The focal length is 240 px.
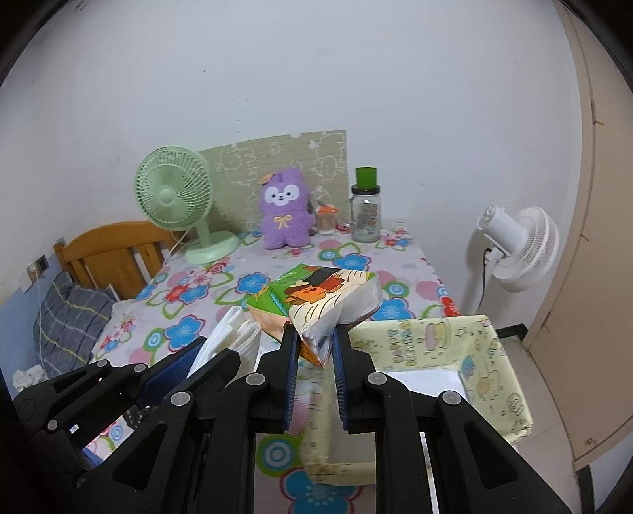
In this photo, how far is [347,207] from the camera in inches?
28.16

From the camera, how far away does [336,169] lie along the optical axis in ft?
2.149

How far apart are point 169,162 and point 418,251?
618 mm

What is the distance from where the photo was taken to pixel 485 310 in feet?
3.093

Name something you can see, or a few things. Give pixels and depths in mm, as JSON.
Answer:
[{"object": "desk", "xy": [205, 292], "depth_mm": 496}, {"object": "green fan", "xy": [174, 194], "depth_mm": 464}, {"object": "fabric bin", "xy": [494, 380], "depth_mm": 181}]

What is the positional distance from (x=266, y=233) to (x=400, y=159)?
0.437 meters

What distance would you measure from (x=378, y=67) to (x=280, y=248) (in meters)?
0.587

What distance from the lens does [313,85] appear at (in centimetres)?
52.1

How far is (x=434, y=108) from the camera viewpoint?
1.723ft

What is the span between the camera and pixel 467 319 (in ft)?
0.766

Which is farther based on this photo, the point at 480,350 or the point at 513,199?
the point at 513,199

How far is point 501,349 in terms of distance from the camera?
7.35 inches

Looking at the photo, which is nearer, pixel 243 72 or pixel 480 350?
pixel 480 350

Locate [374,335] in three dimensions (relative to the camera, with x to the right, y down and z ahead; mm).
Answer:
(64, 70, 250)

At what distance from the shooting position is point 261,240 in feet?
2.271

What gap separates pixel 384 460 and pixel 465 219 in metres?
0.860

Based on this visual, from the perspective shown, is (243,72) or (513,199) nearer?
(243,72)

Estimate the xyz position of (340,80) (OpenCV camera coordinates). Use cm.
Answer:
(7.1, -51.7, 50.8)
